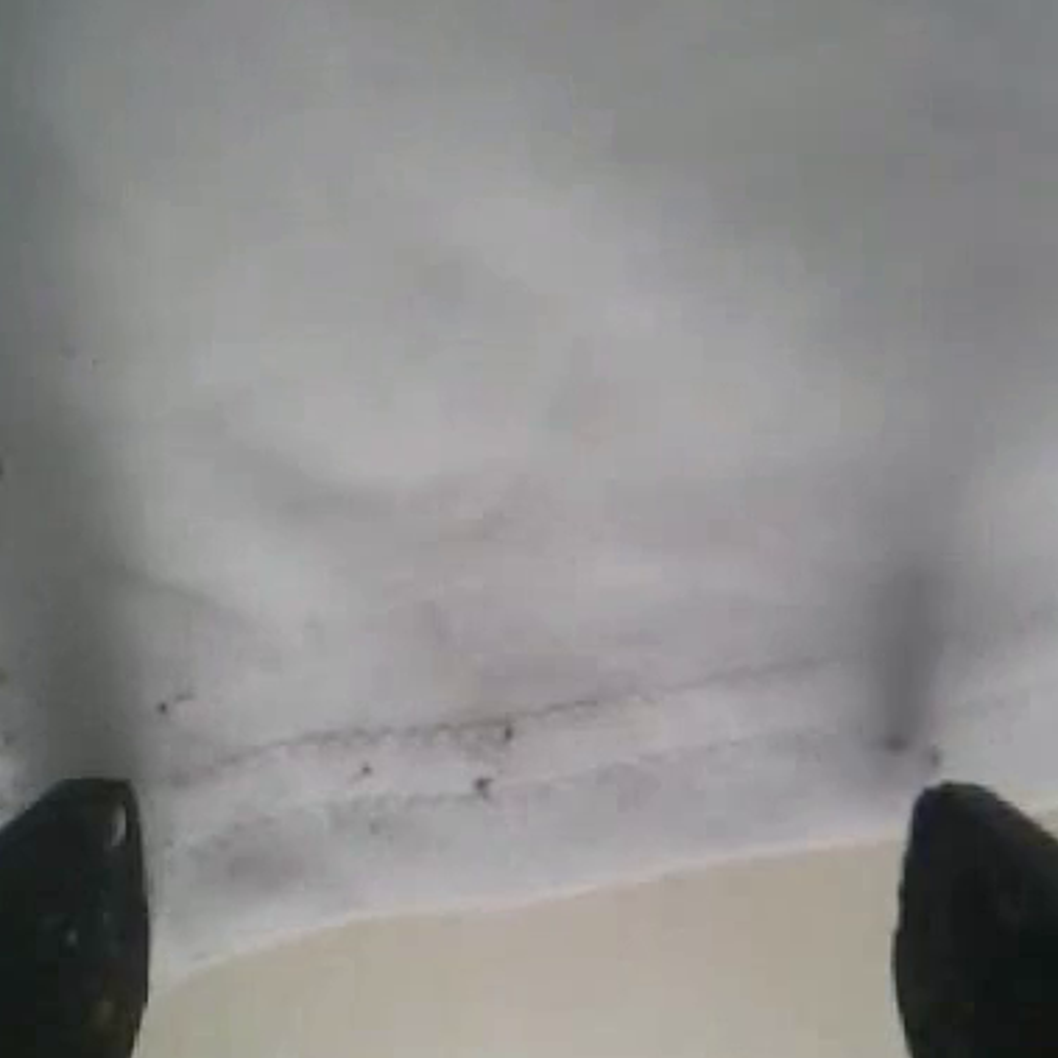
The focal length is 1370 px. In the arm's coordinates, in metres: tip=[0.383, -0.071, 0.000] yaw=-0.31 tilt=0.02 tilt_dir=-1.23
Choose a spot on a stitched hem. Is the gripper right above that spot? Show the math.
Stitched hem: at (475, 780)
Spot straight below the gripper: (513, 747)
Error right in the picture: about -0.004 m
Error up in the picture: about -0.004 m
Picture right, in the arm's axes = (cos(yaw), sin(yaw)) = (cos(-0.31), sin(-0.31)) = (0.952, -0.305)
Picture up, in the arm's axes = (-sin(yaw), cos(yaw)) = (0.305, 0.952)
Move = error right * picture right + error up * picture up = -0.004 * (0.952, -0.305) + (-0.004) * (0.305, 0.952) = (-0.005, -0.003) m
Target = tip + move = (0.383, -0.071) + (-0.005, -0.003) = (0.378, -0.074) m
Distance to move = sqrt((-0.005)^2 + (-0.003)^2) = 0.006 m
Lined up (within 0.02 m)? 0.006 < 0.02, so yes
